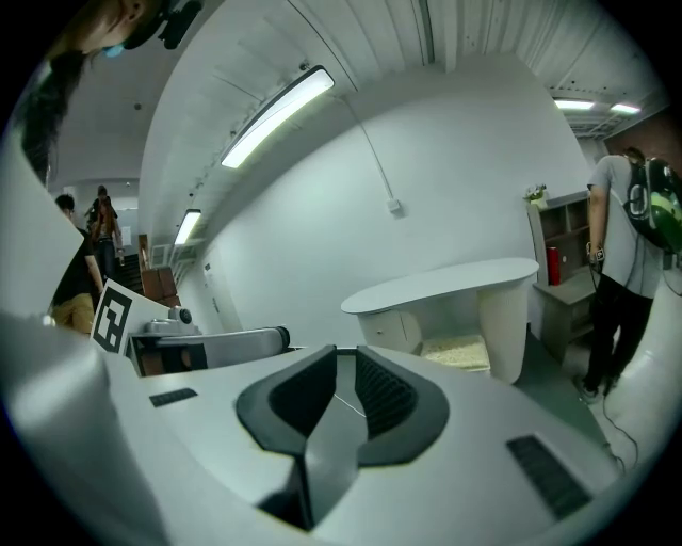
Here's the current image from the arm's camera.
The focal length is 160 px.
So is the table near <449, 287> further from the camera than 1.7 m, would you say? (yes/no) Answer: No
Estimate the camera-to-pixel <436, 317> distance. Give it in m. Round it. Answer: 1.4 m
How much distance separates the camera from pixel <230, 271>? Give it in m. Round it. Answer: 2.3 m
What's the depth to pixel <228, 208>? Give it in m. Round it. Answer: 2.1 m
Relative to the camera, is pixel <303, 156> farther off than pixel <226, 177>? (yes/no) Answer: No
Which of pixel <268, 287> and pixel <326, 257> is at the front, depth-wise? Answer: Pixel <326, 257>
